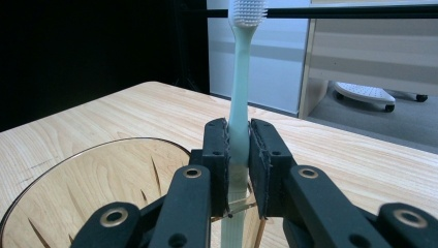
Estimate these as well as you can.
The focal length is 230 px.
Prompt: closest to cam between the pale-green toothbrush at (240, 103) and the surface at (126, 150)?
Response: the pale-green toothbrush at (240, 103)

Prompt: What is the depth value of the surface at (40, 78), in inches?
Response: 40.8 in

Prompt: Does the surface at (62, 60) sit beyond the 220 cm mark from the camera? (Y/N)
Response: N

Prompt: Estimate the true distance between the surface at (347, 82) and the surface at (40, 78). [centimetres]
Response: 153.7 cm

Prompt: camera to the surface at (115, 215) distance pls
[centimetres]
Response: 5.8 cm

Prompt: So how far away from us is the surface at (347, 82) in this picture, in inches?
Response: 47.6 in

